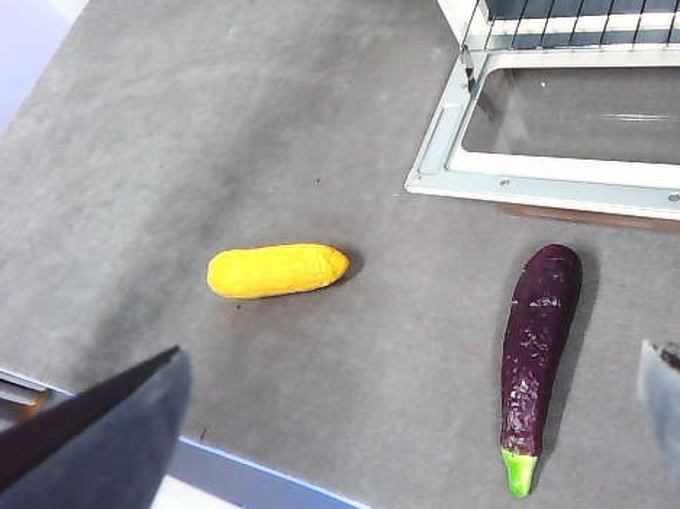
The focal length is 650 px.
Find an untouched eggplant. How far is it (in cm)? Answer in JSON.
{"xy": [537, 341], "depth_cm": 43.7}
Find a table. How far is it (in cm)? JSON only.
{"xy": [241, 80], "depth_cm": 73.8}
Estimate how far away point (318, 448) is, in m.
0.500
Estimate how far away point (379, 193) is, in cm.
59.0
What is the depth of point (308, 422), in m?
0.513
